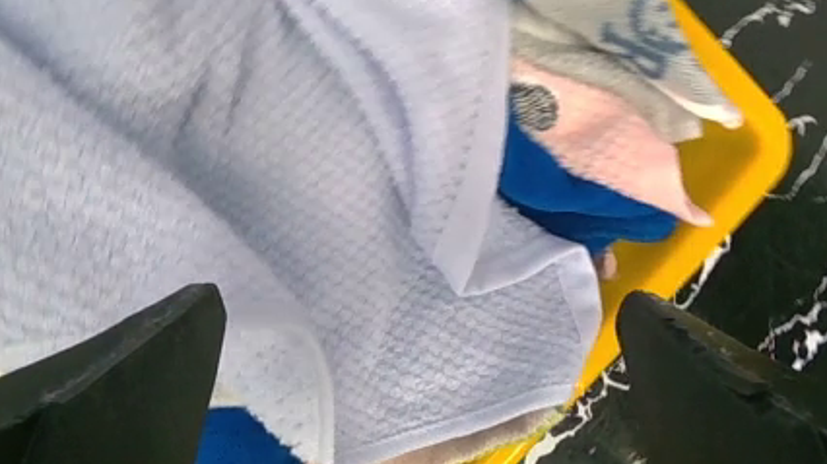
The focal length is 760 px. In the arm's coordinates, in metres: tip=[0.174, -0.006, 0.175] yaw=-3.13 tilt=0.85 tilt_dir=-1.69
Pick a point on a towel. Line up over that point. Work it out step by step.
Towel: pixel (140, 45)
Going straight down, the gripper lands at: (380, 272)
Offset right in the picture: about -0.063 m
Offset up in the picture: about 0.061 m
Picture right, in the arm's axes = (cos(yaw), sin(yaw)) = (cos(-3.13), sin(-3.13)) = (-1.000, -0.012)
Picture up, in the arm's axes = (-sin(yaw), cos(yaw)) = (0.012, -1.000)
Move = offset right * picture right + offset up * picture up = -0.063 * (-1.000, -0.012) + 0.061 * (0.012, -1.000) = (0.064, -0.060) m
New position = tip + move = (0.174, -0.006) + (0.064, -0.060) = (0.238, -0.066) m
Length of the move = sqrt(0.064^2 + (-0.060)^2) = 0.088 m
Lined up to begin with (within 0.02 m)? 0.088 >= 0.02, so no
